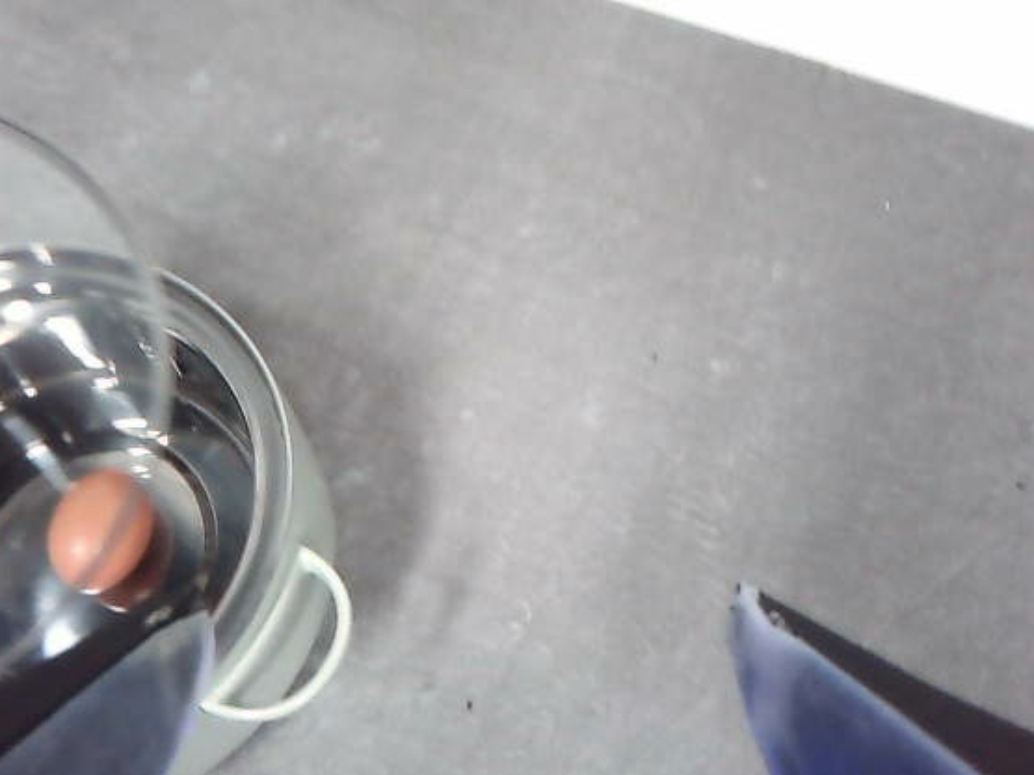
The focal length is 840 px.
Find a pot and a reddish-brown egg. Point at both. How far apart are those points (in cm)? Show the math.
Pot: pixel (300, 541), depth ≈ 34.4 cm
Reddish-brown egg: pixel (106, 532), depth ≈ 38.5 cm
Difference in the image plane ≈ 9.7 cm
Depth difference = 38.5 - 34.4 = 4.1 cm
Total distance = sqrt(difference in the image plane^2 + depth difference^2) = sqrt(9.7^2 + 4.1^2) = 10.5 cm
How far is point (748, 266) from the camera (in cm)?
54.8
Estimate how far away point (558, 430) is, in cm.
50.0
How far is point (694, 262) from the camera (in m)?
0.548
